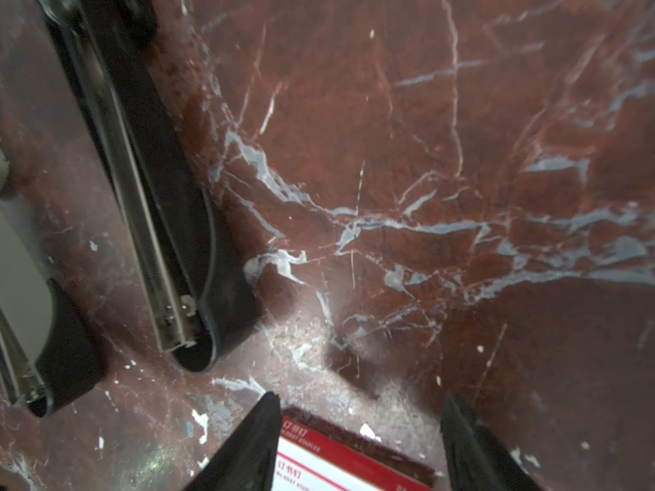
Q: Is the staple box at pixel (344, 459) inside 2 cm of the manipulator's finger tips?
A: no
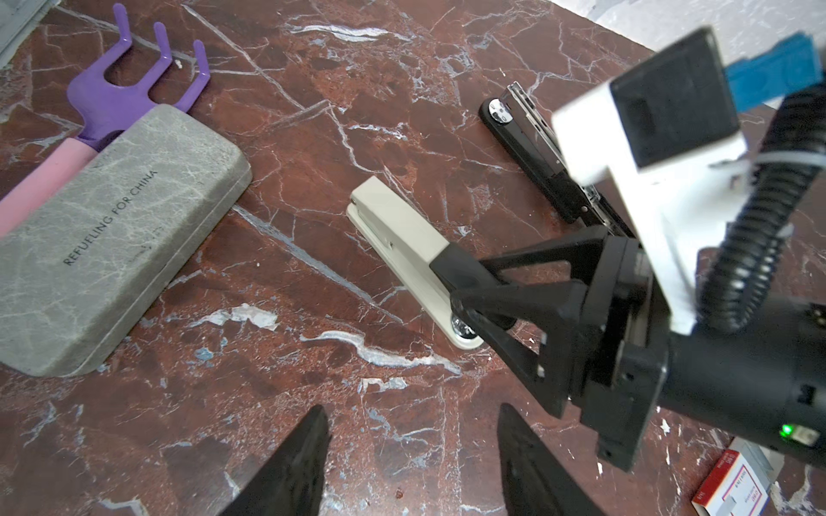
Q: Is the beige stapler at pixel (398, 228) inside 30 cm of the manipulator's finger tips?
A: yes
